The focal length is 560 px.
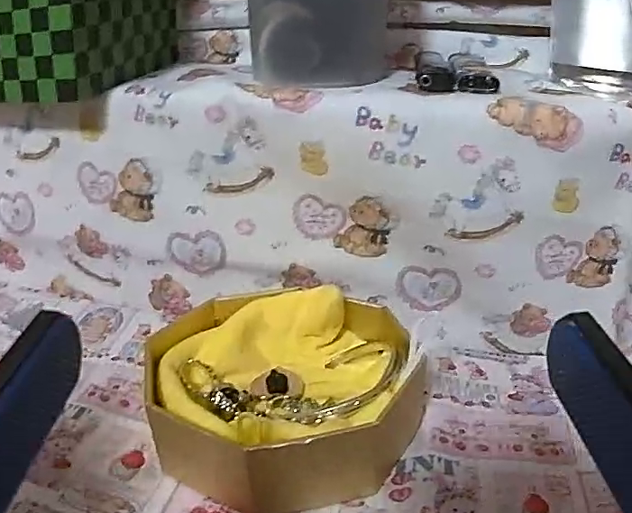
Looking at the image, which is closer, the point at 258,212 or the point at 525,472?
the point at 525,472

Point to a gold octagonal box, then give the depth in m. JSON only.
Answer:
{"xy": [294, 458], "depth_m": 0.194}

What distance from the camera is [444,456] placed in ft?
0.755

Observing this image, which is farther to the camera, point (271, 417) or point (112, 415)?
point (112, 415)

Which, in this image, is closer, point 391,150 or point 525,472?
point 525,472

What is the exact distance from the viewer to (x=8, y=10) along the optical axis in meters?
0.246

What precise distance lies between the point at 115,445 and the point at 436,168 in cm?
20.3

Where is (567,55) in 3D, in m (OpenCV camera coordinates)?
(0.151, -0.114, 0.288)

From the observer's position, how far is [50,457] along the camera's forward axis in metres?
0.221

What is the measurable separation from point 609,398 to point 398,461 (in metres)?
0.161

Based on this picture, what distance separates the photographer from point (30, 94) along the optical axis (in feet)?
0.881

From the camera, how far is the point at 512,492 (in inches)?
8.32

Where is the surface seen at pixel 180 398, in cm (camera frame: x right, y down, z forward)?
(-5.6, 6.1, 22.2)

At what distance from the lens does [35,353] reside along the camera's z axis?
89 millimetres

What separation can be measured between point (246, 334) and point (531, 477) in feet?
0.511

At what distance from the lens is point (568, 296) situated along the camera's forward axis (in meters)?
0.286

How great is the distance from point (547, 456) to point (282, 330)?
0.148 metres

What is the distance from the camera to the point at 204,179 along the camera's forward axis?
296 mm
